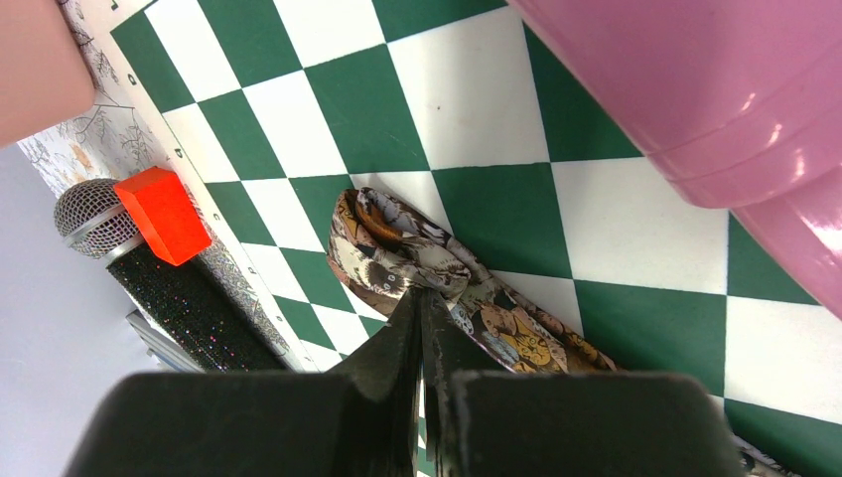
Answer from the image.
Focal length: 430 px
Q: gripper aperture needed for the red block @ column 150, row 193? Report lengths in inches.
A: 1.2
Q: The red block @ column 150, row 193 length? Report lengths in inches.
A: 2.1
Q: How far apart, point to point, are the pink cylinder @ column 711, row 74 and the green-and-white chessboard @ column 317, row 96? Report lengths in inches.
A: 4.5
